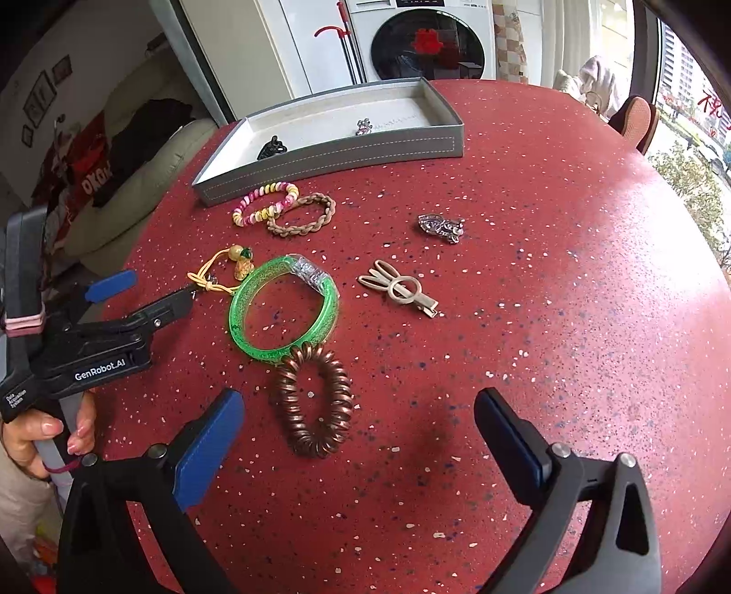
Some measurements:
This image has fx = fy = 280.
Prompt: Which is closest to the camera between the point at (455, 214) and the point at (393, 359)?
Response: The point at (393, 359)

Prompt: What's the depth to the point at (468, 363)?
Response: 5.5 inches

Prompt: Give the range difference of the point at (304, 109) relative to the point at (272, 171).
Response: 4.2 inches

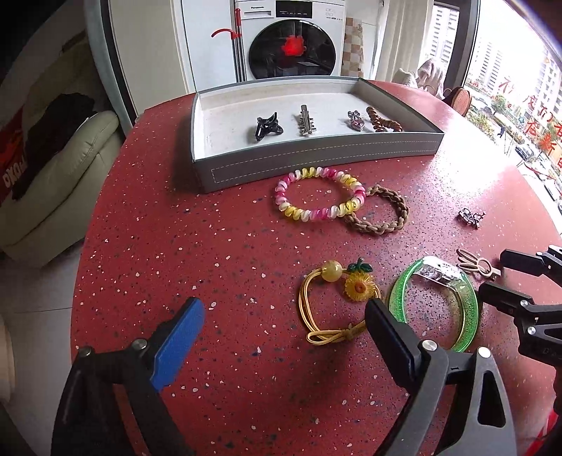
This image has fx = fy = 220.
Prompt: Which is closest to the camera between the point at (186, 398) and the point at (106, 288)?
Response: The point at (186, 398)

Prompt: What's the depth to the point at (175, 124)?
Response: 10.7 inches

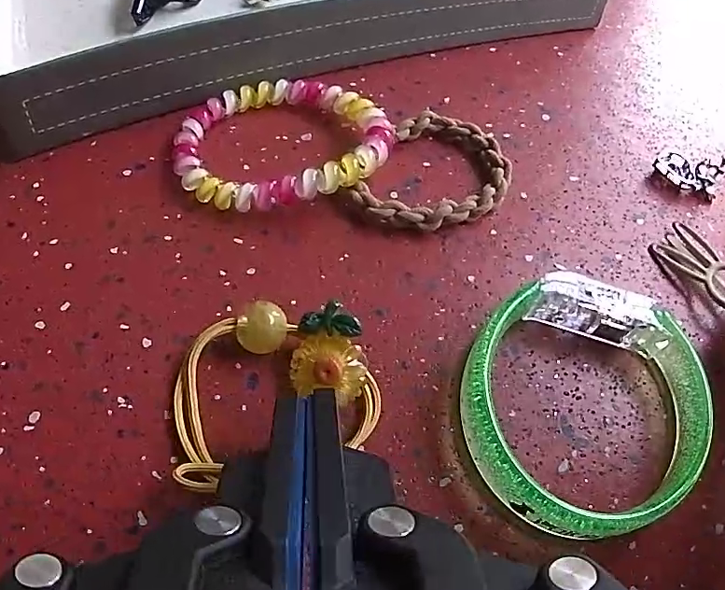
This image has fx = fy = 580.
Prompt: Which is closest to the camera between the point at (371, 582) and the point at (687, 190)?
Response: The point at (371, 582)

Prompt: What's the depth to the point at (578, 439)?
Response: 5.8 inches

